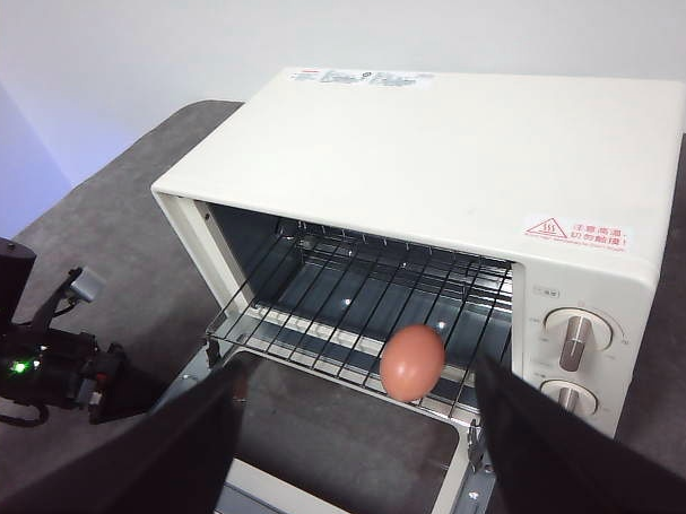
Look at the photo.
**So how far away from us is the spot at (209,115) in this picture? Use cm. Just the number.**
95.6

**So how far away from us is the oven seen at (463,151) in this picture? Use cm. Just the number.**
35.1

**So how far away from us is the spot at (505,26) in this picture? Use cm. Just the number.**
63.5

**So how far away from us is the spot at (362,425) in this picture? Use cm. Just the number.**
44.6

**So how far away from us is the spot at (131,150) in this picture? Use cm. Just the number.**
92.2

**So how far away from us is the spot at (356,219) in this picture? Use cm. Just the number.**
32.5

